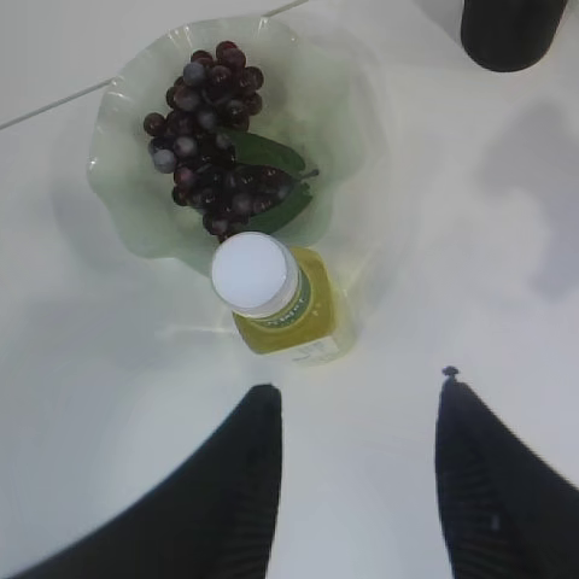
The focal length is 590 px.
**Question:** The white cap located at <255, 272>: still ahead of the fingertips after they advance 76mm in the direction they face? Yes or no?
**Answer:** yes

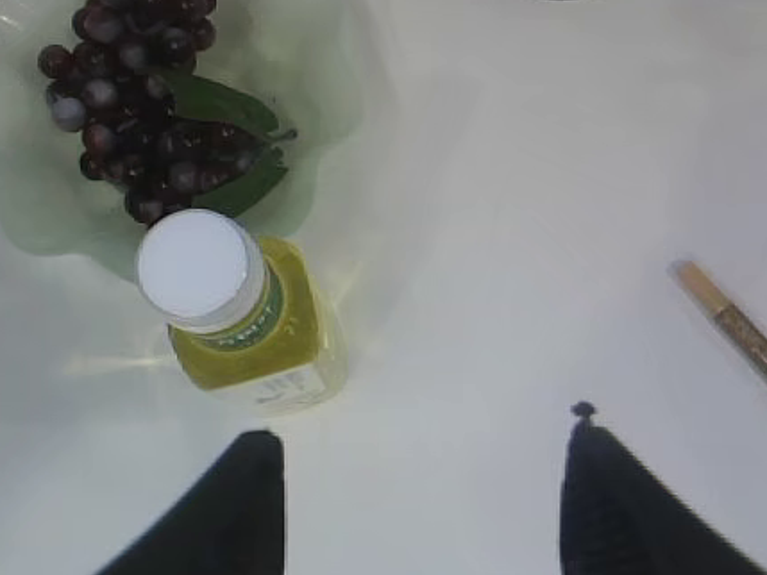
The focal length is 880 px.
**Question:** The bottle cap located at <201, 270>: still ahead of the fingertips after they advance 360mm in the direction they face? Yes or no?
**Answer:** no

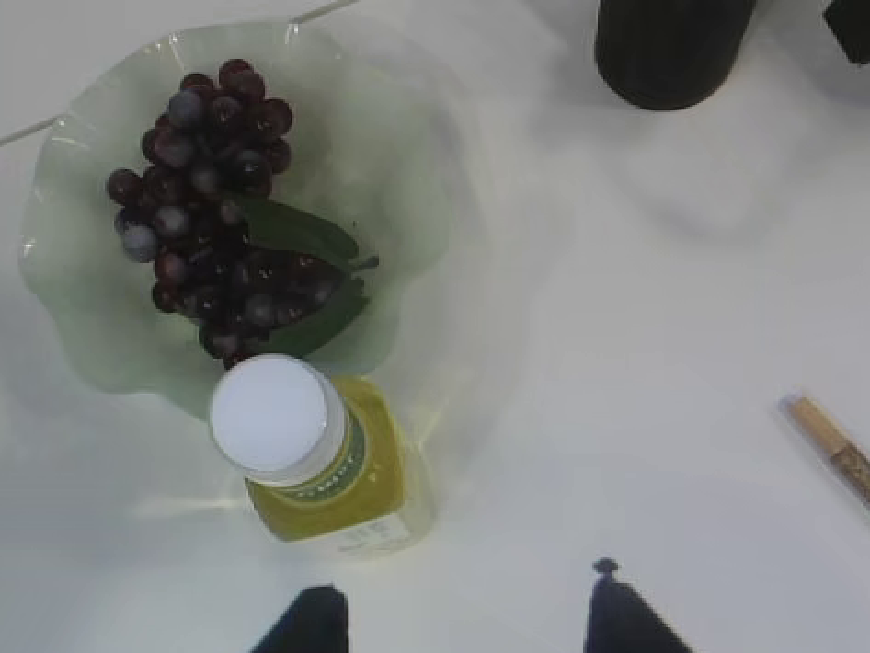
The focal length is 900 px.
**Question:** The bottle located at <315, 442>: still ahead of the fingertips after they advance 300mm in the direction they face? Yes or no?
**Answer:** no

